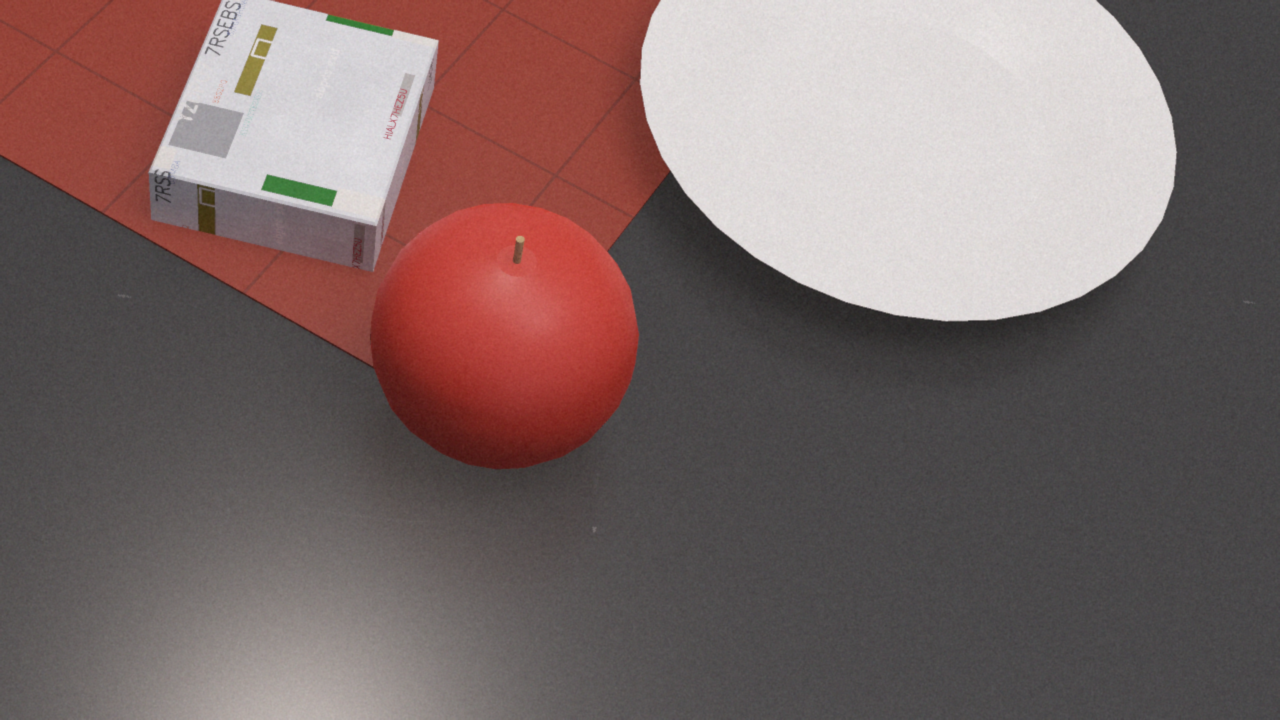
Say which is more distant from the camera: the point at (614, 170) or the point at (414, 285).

the point at (614, 170)

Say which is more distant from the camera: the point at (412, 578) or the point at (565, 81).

the point at (565, 81)

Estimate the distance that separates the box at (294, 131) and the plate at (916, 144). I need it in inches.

8.8 in

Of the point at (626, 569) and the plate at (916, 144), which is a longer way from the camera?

the plate at (916, 144)

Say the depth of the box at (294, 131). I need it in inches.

28.4 in

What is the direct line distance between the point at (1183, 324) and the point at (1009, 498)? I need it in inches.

4.1 in

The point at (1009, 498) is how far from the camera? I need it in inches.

28.0 in

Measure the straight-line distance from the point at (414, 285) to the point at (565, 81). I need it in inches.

6.6 in

